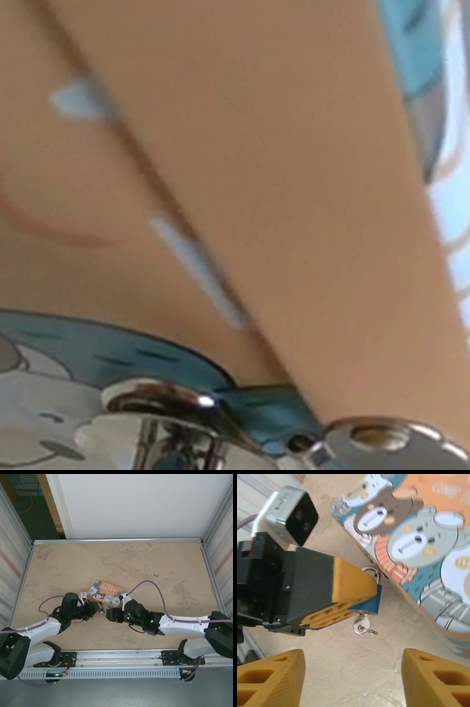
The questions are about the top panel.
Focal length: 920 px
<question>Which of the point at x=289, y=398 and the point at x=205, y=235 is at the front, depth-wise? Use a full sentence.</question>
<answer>Of the point at x=289, y=398 and the point at x=205, y=235, the one in front from the camera's view is the point at x=205, y=235.</answer>
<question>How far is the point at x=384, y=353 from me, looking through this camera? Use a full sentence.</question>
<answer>In camera coordinates, the point at x=384, y=353 has a depth of 6.3 cm.</answer>
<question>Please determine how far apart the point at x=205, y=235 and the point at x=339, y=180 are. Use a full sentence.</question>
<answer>The vector from the point at x=205, y=235 to the point at x=339, y=180 has a length of 1.0 cm.</answer>
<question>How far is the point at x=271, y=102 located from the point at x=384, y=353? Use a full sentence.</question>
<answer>The point at x=384, y=353 lies at a distance from the point at x=271, y=102 of about 2.6 cm.</answer>
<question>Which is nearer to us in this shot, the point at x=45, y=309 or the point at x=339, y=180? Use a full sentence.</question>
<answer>Between the point at x=45, y=309 and the point at x=339, y=180, the lens is nearest to the point at x=339, y=180.</answer>
